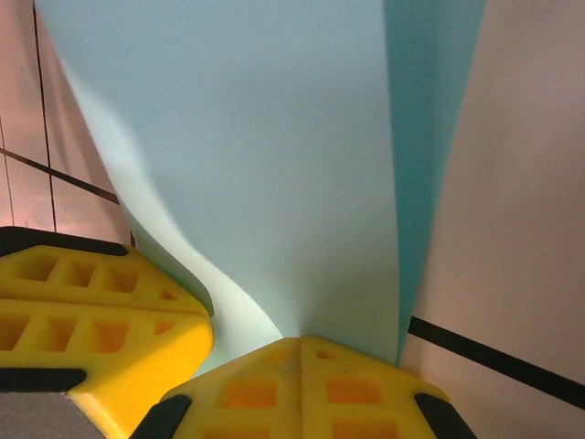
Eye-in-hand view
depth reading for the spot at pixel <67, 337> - 9.5 centimetres
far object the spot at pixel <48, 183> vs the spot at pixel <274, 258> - the spot at pixel <48, 183>
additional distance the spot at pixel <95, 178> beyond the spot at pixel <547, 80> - 11.3 centimetres
